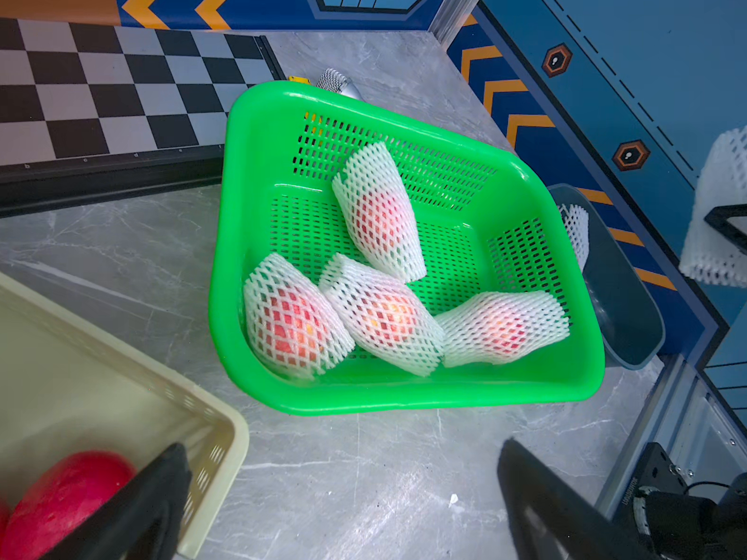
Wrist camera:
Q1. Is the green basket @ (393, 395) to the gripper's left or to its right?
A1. right

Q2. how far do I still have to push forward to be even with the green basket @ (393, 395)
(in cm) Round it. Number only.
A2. 10

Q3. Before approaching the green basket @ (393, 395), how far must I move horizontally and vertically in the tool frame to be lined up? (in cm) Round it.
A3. right 3, then down 7

